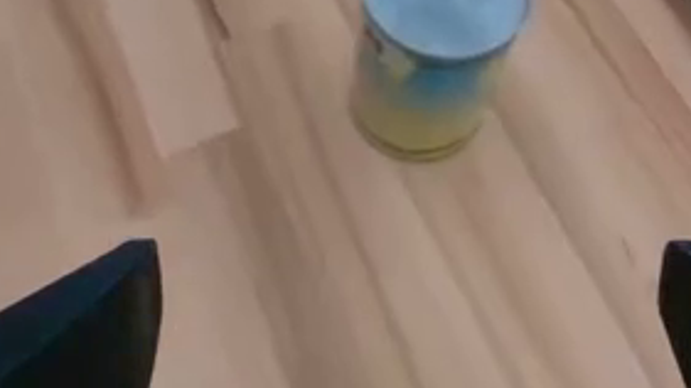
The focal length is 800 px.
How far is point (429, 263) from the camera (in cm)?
36.7
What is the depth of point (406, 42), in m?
0.306
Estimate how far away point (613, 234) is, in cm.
37.7
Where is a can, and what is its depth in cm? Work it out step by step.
Position in the image: (441, 35)
Opposite edges: (361, 30), (513, 46)
Size in pixels = √((513 − 361)² + (46 − 30)²) = 153 px
True size ≈ 6.0 cm
Depth = focal length × true size ÷ size in pixels = 800 × 6.0 ÷ 153 = 31.4 cm
